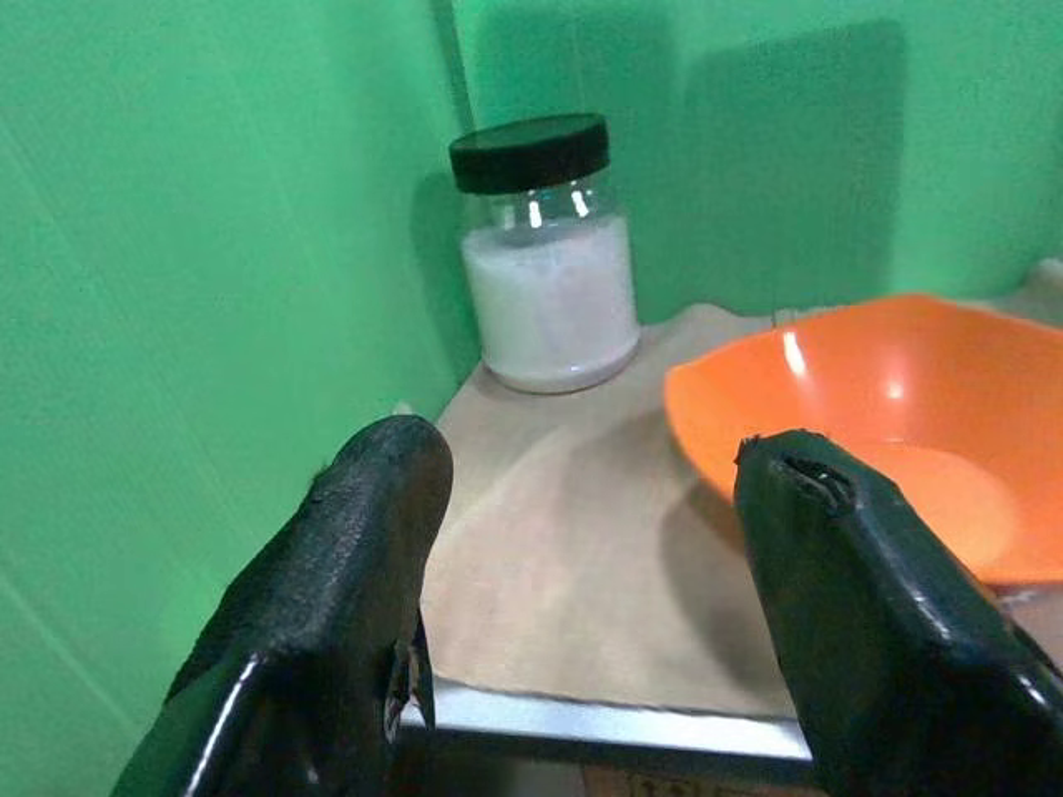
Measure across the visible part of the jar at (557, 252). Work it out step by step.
Actual span ≈ 10.2 cm
Endpoints: (467, 271), (627, 239)
Span in the image = √((627 - 467)² + (271 - 239)²) = 163 px
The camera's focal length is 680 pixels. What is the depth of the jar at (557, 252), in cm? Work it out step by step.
Distance = focal length × actual span / span in the image = 680 × 10.2 / 163 = 42.6 cm
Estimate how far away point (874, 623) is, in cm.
6.4
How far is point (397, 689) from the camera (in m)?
0.076
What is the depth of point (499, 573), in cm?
30.6
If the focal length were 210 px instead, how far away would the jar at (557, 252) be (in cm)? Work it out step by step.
Distance = focal length × actual span / span in the image = 210 × 10.2 / 163 = 13.1 cm
